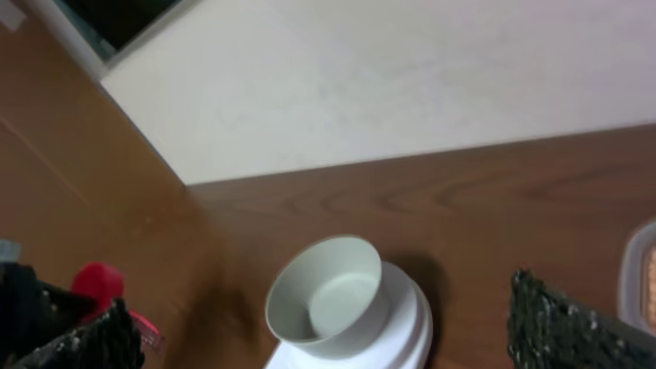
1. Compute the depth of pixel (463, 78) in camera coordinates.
0.495 m.
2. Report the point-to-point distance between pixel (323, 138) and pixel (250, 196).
0.222 m.
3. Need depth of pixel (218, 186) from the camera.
0.940 m.
